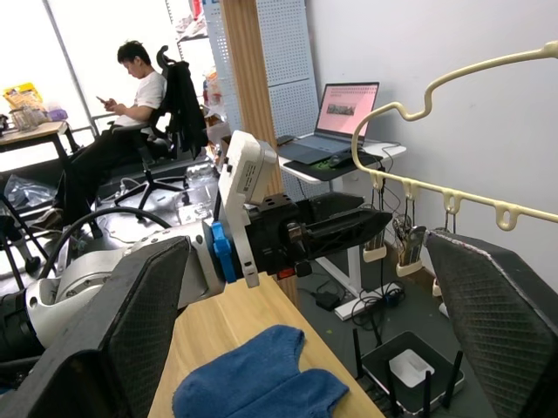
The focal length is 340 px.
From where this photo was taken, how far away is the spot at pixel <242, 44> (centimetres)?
45.6 centimetres

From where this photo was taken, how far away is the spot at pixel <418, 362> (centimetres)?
103.2 centimetres

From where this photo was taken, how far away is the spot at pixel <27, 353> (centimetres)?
23.2 centimetres

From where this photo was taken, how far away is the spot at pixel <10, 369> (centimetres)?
22.8 centimetres

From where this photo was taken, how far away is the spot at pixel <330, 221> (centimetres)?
26.8 centimetres

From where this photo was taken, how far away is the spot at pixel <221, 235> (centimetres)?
25.3 centimetres

